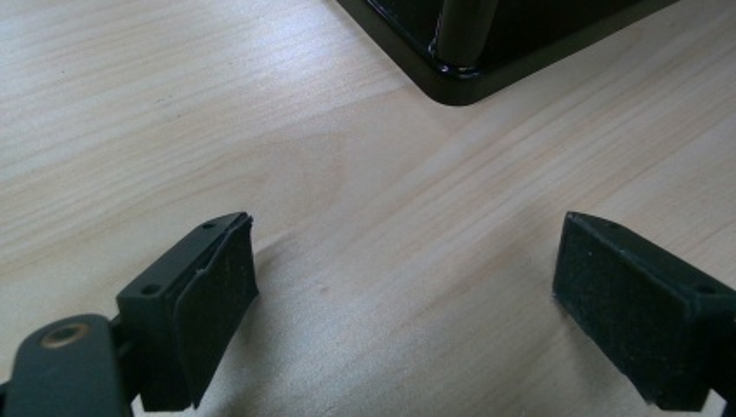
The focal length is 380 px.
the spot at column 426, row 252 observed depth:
0.108 m
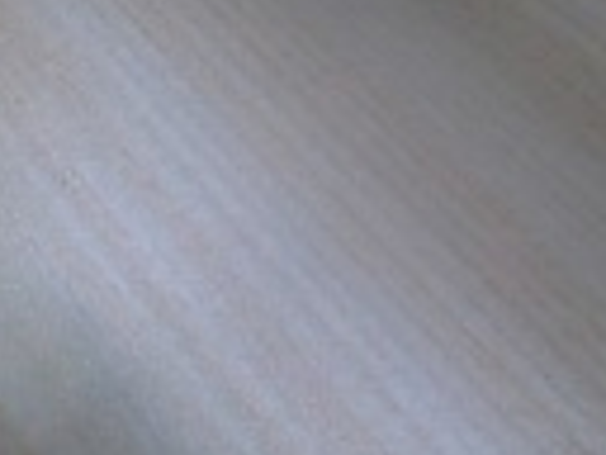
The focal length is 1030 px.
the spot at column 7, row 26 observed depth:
0.134 m
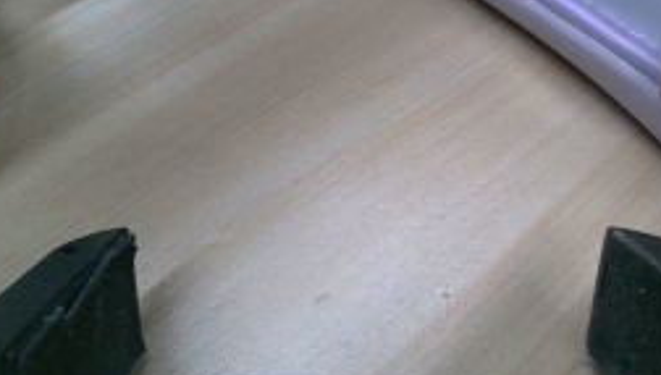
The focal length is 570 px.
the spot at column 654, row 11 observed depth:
0.130 m
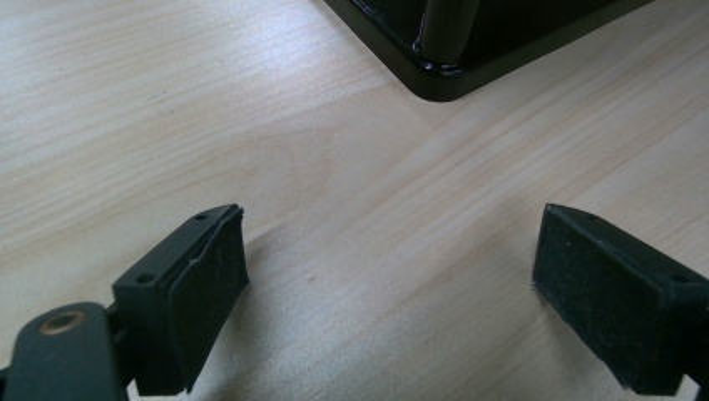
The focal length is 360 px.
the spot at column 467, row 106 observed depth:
0.133 m
